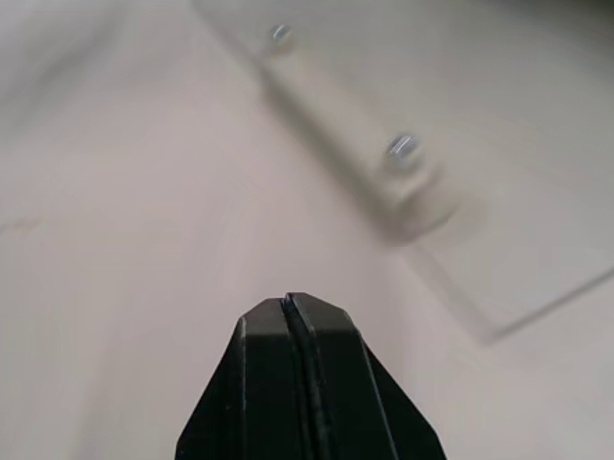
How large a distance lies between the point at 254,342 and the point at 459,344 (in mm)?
102

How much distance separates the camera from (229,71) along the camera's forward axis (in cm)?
27.7

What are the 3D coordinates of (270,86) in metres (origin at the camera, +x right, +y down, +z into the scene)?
(-0.017, -0.066, 0.256)

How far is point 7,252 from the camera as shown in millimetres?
232

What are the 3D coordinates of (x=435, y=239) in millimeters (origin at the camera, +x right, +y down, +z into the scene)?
(42, 3, 183)

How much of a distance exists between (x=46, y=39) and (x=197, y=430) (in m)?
0.375

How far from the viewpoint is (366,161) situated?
0.204 metres

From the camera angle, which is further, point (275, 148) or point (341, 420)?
point (275, 148)

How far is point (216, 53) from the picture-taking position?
0.294 meters

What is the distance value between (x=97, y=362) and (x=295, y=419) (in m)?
0.142

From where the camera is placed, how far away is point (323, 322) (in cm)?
7.8

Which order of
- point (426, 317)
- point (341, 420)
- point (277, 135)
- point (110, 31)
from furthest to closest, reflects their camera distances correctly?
point (110, 31)
point (277, 135)
point (426, 317)
point (341, 420)

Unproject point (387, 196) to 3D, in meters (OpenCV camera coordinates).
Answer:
(0.027, -0.012, 0.194)

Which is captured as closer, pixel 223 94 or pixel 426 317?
pixel 426 317

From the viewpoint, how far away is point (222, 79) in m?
0.275

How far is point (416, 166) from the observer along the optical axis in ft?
0.659

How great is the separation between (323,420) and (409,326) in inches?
4.28

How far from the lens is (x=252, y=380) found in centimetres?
6.7

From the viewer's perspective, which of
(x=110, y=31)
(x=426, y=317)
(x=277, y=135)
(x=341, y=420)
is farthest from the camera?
(x=110, y=31)

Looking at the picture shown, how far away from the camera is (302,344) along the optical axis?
73 millimetres

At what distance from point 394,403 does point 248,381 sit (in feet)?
0.061

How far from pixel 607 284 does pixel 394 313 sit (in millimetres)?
59
